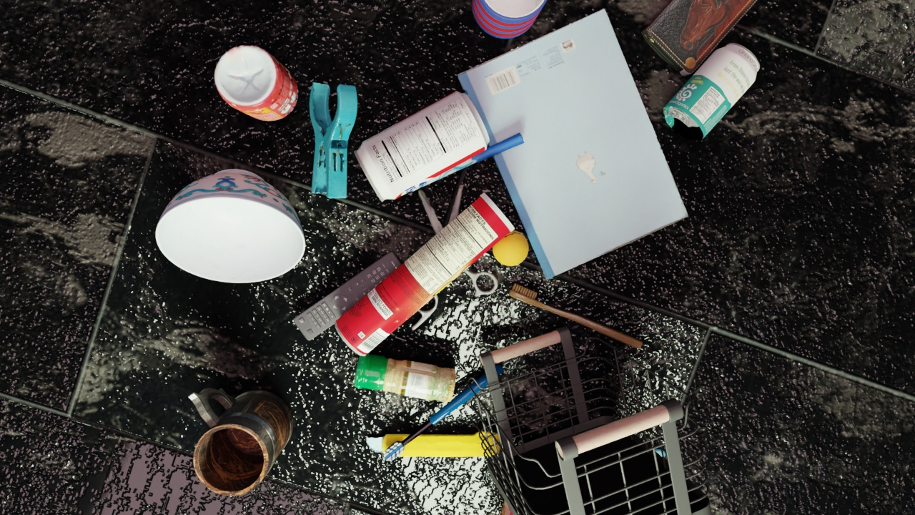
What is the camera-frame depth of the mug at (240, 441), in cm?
70.0
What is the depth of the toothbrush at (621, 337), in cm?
75.4
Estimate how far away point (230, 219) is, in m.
0.650
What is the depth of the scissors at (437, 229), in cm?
74.2
